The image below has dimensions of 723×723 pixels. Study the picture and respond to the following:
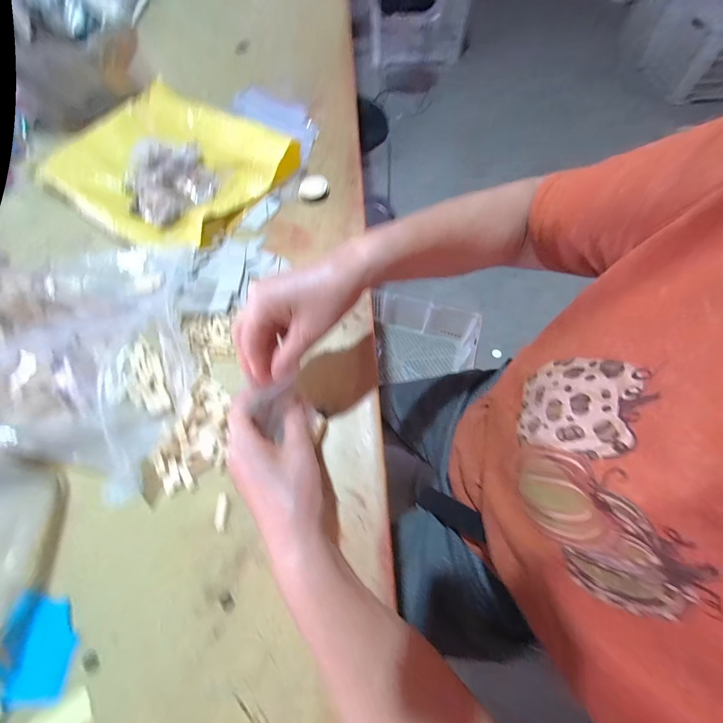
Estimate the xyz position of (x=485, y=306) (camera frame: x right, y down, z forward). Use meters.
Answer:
(0.451, -0.201, 1.112)

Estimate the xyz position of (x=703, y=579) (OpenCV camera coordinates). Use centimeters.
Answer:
(17.9, 11.4, 16.0)

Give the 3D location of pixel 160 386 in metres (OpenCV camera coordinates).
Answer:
(-0.230, 0.028, 0.351)

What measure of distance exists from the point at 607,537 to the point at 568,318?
18.1cm

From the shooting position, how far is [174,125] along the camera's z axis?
514 millimetres

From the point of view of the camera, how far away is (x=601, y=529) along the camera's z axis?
8.52 inches

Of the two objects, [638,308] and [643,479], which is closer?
[643,479]

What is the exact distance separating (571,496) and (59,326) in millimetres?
552

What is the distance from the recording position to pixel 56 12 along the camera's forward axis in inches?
18.54

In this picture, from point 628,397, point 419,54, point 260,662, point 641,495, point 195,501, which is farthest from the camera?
point 419,54

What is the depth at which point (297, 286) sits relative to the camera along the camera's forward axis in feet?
0.753

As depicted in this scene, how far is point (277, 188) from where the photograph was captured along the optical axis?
0.490 metres

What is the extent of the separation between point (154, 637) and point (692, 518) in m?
0.403

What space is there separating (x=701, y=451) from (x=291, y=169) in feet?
1.850

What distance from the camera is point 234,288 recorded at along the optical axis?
402 millimetres

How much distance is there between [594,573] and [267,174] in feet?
1.968

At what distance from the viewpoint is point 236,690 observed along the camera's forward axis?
0.246 meters

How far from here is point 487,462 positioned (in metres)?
0.353

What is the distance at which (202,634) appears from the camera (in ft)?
0.862

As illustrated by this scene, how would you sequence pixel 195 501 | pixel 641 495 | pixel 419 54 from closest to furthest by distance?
pixel 641 495
pixel 195 501
pixel 419 54

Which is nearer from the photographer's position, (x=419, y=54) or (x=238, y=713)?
(x=238, y=713)

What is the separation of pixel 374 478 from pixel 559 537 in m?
0.159

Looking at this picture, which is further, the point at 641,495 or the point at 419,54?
the point at 419,54
